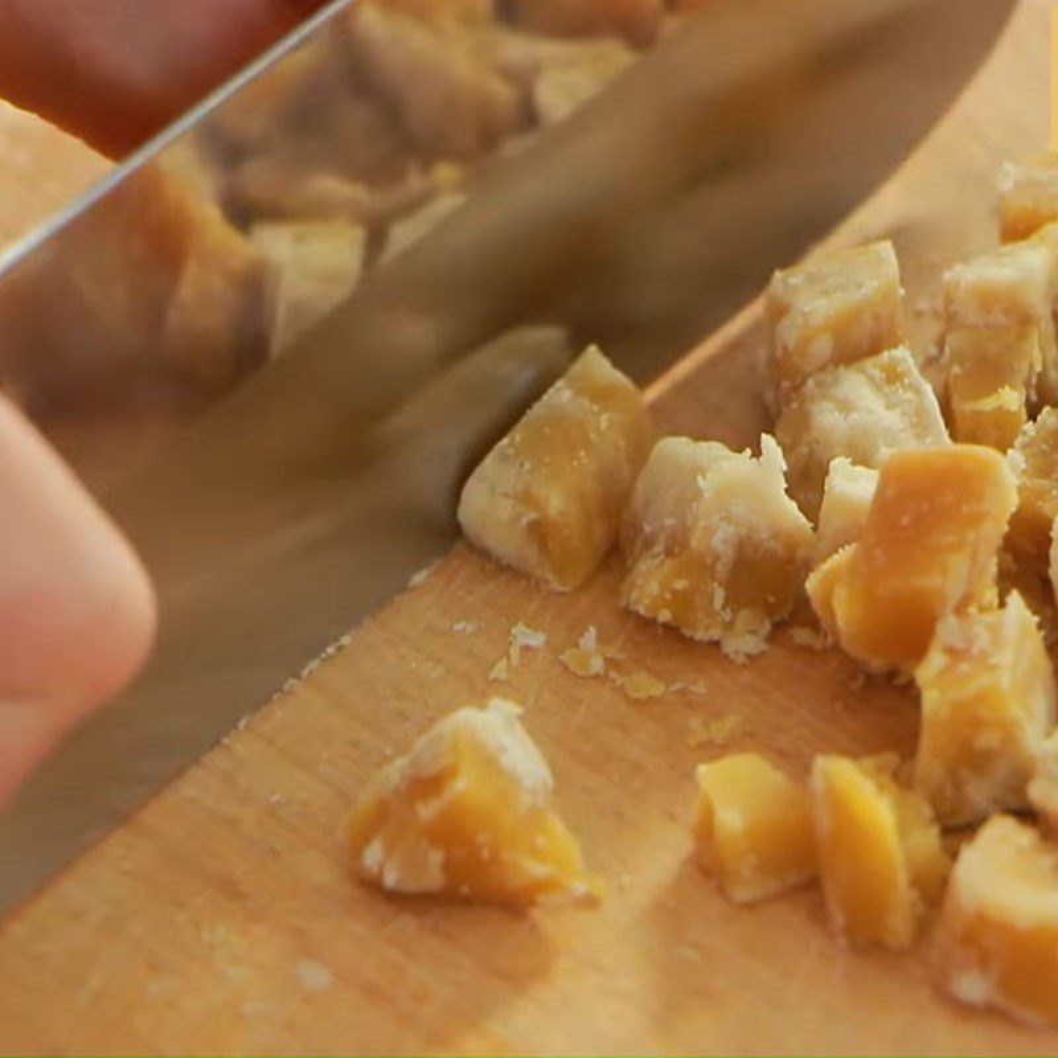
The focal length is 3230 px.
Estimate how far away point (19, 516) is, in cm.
22.3
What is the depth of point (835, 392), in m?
0.29
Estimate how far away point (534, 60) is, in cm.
27.1
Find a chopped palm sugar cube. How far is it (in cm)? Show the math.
Pixel: (468, 817)
Endpoints: (360, 799), (574, 839)
Size in the image = √((574 - 360)² + (839 - 799)²) = 218 px
Actual size ≈ 1.7 cm
Distance from the camera = focal length · actual size / size in the image = 3230 · 1.7 / 218 = 25.2 cm
